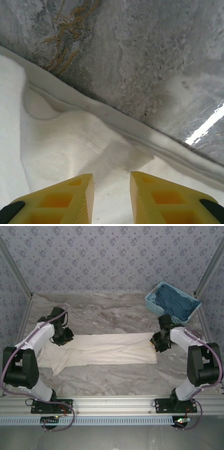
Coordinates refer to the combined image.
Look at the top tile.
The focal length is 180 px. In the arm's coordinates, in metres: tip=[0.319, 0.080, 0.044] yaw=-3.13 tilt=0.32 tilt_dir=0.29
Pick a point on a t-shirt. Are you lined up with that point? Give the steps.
T-shirt: pixel (77, 154)
Going straight down, the gripper lands at: (121, 154)
Gap right in the picture ≈ -0.028 m
Gap up in the picture ≈ -0.003 m
Picture right, in the arm's axes = (cos(yaw), sin(yaw)) = (cos(-3.13), sin(-3.13)) = (-1.000, -0.012)
Picture up, in the arm's axes = (-sin(yaw), cos(yaw)) = (0.012, -1.000)
Move = gap right · picture right + gap up · picture up = -0.028 · (-1.000, -0.012) + (-0.003) · (0.012, -1.000) = (0.028, 0.003) m
Goal = tip + move = (0.319, 0.080) + (0.028, 0.003) = (0.347, 0.083) m
Length of the move = √(0.028² + 0.003²) = 0.028 m
Lined up (within 0.02 m)? 0.028 ≥ 0.02, so no
